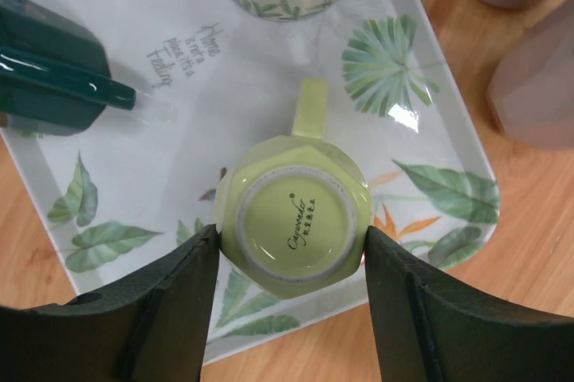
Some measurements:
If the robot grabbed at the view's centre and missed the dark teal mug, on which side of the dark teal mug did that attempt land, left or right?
Right.
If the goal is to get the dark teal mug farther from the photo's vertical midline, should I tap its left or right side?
Right.
